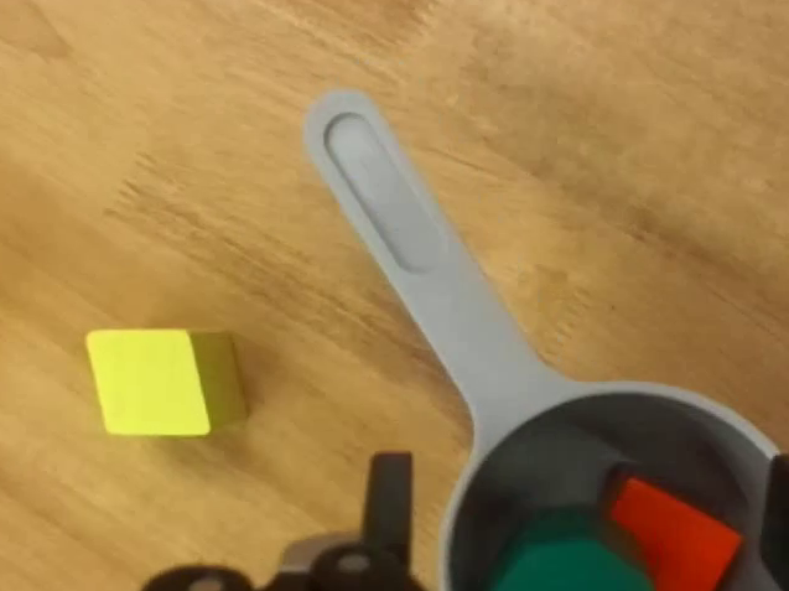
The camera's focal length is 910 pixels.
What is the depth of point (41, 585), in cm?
28.4
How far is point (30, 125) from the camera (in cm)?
27.1
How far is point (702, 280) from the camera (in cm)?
25.5
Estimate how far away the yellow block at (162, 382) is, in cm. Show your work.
True size ~ 3.8 cm
Edge pixels: (95, 382), (238, 382)
Apparent size = 238 - 95 = 143 px
Distance from the camera = focal length * true size / apparent size = 910 * 3.8 / 143 = 24.2 cm
